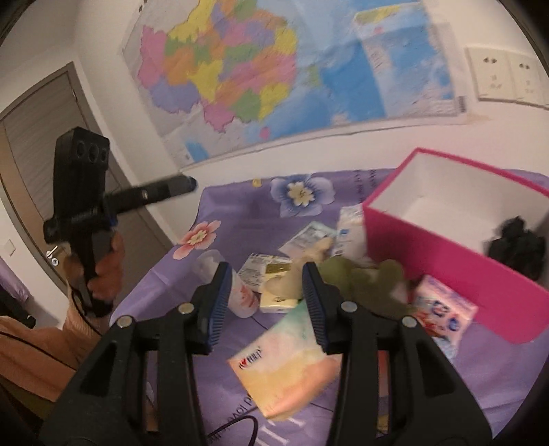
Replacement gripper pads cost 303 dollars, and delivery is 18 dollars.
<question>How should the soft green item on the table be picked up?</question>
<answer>Pinch it gently around its middle so that the soft material isn't pulled or torn.</answer>
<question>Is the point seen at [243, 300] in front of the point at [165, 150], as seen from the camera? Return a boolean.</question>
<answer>true</answer>
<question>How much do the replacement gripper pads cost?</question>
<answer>303 dollars</answer>
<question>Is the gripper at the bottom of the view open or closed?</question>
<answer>It is open.</answer>
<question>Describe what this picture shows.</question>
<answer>A black gripper points at a table with a floral cloth, several packs, a soft green item and an open box, while a hand holds another black device on the left.</answer>
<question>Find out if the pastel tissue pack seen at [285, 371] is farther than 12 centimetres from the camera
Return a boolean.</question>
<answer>true</answer>
